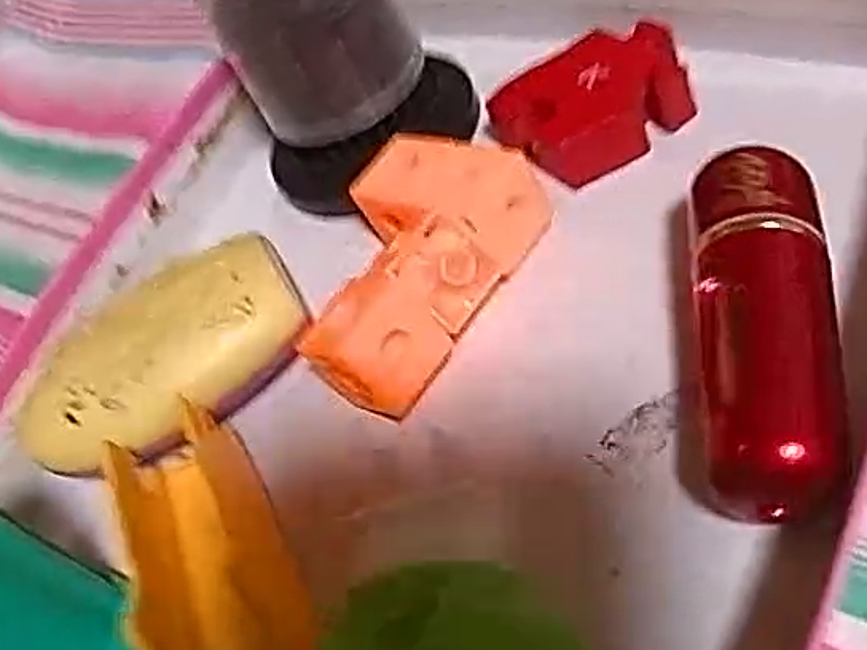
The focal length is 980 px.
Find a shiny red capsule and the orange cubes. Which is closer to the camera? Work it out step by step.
Shiny red capsule: pixel (762, 343), depth ≈ 15.7 cm
Orange cubes: pixel (427, 278), depth ≈ 19.7 cm
Depths: 15.7 < 19.7
Closer to the camera: shiny red capsule
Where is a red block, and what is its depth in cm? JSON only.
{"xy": [595, 102], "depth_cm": 21.3}
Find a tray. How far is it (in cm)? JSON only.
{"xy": [585, 324], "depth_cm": 20.2}
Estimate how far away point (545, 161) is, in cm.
21.7
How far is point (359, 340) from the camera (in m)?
0.196
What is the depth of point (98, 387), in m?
0.205
